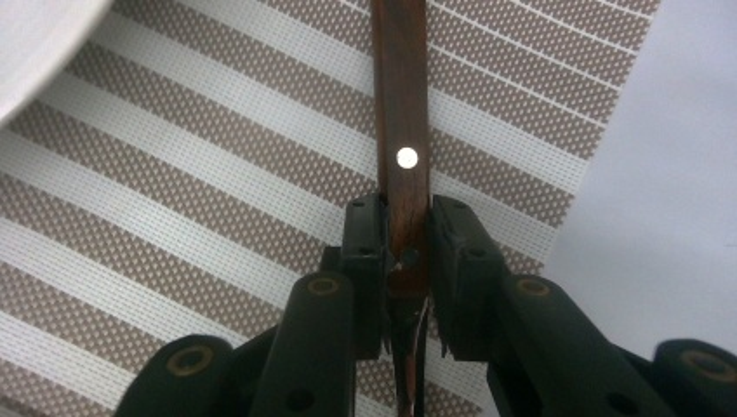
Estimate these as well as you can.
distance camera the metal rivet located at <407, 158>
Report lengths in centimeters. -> 8.7 cm.
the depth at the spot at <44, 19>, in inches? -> 3.1 in.
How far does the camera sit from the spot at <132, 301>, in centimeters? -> 10.7 cm.
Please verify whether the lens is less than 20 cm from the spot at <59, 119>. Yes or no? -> Yes.
